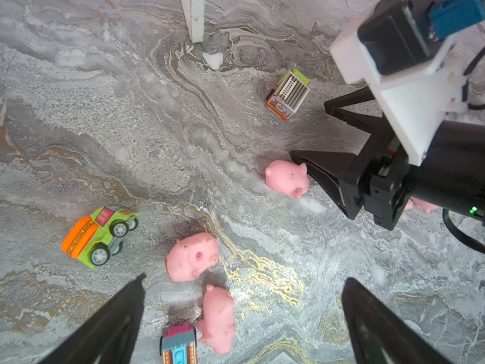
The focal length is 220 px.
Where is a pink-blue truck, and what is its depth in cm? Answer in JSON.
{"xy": [179, 345], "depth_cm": 17.0}
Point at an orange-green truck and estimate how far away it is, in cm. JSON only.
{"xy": [95, 235], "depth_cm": 16.9}
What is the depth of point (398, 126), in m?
0.135
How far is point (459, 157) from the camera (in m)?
0.139
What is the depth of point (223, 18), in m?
0.236
